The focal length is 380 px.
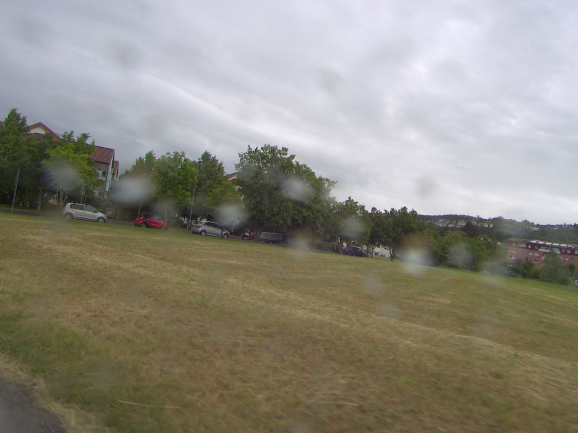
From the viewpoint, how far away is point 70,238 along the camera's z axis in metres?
14.7

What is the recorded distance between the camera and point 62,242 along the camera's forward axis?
488 inches

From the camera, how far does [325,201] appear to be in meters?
44.6

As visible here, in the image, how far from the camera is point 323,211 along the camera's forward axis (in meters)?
43.2

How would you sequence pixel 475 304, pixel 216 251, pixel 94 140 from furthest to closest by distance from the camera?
pixel 94 140, pixel 216 251, pixel 475 304

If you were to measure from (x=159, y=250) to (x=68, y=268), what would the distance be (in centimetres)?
645

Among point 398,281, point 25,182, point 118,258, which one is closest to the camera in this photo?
point 118,258

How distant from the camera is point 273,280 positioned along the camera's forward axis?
1064 centimetres

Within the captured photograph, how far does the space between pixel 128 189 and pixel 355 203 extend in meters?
27.1

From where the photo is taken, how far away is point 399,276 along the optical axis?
65.2ft

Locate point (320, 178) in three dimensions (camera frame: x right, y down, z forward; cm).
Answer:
(373, -429, 4458)

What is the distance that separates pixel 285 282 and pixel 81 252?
5.49 m

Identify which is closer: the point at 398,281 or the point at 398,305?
the point at 398,305

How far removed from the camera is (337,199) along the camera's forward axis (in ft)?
151

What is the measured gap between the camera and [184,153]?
3552cm

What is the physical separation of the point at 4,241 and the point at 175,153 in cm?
2626

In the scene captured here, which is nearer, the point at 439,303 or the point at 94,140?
the point at 439,303

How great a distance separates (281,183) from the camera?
137 ft

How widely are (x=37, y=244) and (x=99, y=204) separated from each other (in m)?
41.9

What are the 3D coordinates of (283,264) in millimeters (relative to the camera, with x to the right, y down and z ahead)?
(-235, 2041, 16918)

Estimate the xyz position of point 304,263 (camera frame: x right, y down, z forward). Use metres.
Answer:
(0.85, 2.32, 19.70)

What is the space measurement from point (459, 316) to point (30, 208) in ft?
150

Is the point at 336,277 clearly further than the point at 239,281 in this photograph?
Yes
